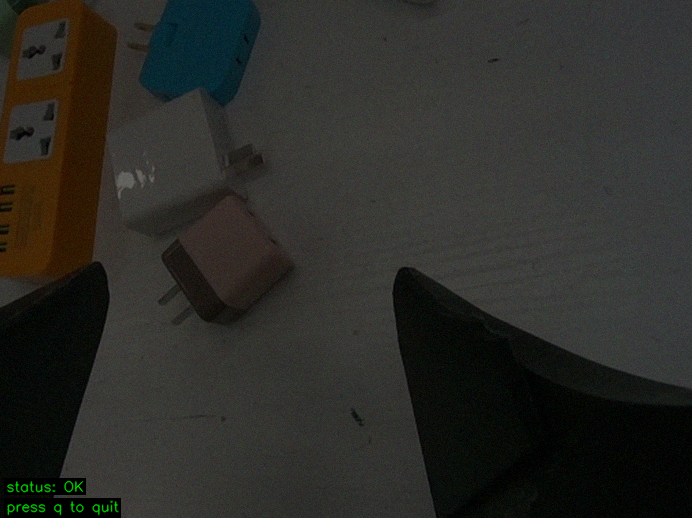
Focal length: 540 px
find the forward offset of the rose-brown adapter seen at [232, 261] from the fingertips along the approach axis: 0.051 m
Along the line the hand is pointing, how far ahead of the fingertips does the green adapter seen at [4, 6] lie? 0.227 m
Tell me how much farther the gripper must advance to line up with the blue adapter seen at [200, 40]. 0.167 m
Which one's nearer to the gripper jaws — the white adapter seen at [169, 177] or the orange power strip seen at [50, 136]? the white adapter
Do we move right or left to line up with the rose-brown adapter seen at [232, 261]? left
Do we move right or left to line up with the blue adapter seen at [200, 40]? left
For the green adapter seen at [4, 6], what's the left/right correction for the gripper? left by 0.160 m
